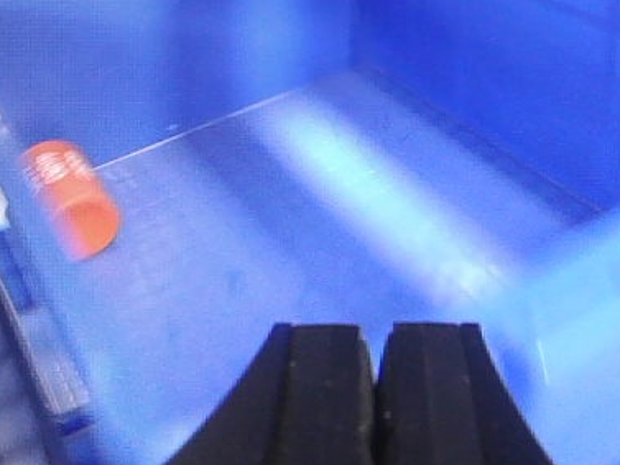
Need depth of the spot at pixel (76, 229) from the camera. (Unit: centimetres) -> 52.7
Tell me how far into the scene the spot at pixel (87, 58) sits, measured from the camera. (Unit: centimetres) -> 55.3
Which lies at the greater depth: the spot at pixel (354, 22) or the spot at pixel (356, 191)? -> spot at pixel (354, 22)
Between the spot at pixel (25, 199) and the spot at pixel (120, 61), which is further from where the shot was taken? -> spot at pixel (120, 61)
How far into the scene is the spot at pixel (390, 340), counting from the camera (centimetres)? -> 11.0
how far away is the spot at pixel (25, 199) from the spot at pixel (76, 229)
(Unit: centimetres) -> 21.7
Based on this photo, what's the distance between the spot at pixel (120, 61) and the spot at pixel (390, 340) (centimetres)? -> 49.5
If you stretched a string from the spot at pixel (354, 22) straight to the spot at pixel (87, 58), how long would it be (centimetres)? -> 20.9
